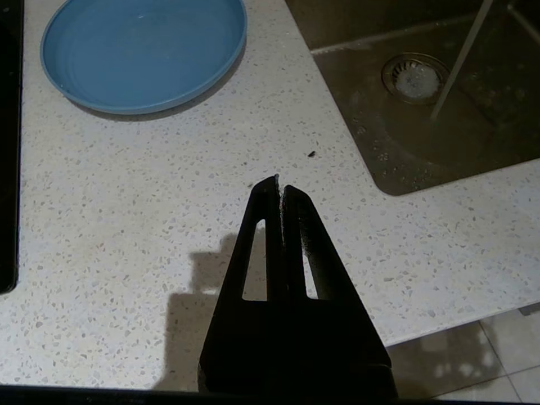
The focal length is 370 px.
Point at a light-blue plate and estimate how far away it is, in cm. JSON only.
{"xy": [136, 54], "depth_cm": 37.3}
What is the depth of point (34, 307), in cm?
27.3
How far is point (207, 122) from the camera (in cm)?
33.3
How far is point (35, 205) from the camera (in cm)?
30.9
